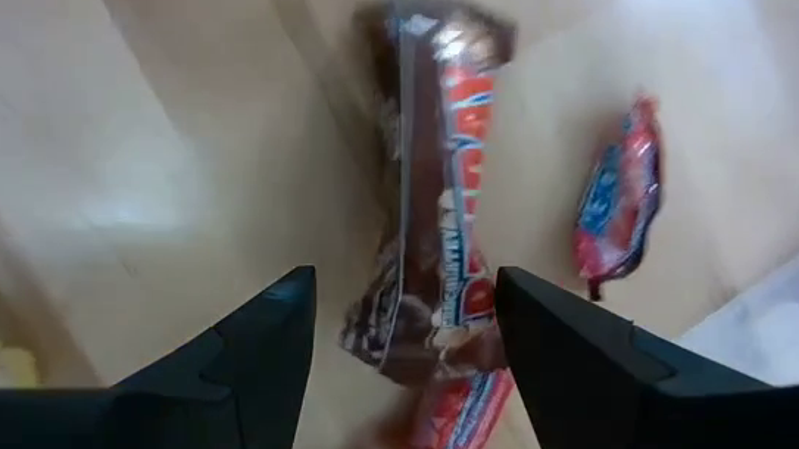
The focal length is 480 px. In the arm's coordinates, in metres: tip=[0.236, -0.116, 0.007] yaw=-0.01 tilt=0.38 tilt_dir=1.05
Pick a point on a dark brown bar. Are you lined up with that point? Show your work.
Dark brown bar: at (430, 228)
Where the gripper would land: (419, 294)
Gap right in the picture: about -0.001 m
Gap up in the picture: about 0.015 m
Picture right, in the arm's axes = (cos(yaw), sin(yaw)) = (cos(-0.01), sin(-0.01)) = (1.000, -0.010)
Picture up, in the arm's axes = (-sin(yaw), cos(yaw)) = (0.010, 1.000)
Move = gap right * picture right + gap up * picture up = -0.001 * (1.000, -0.010) + 0.015 * (0.010, 1.000) = (-0.001, 0.015) m
New position = tip + move = (0.236, -0.116) + (-0.001, 0.015) = (0.235, -0.101) m
Distance to move = sqrt((-0.001)^2 + 0.015^2) = 0.015 m
Lined up (within 0.02 m)? 0.015 < 0.02, so yes
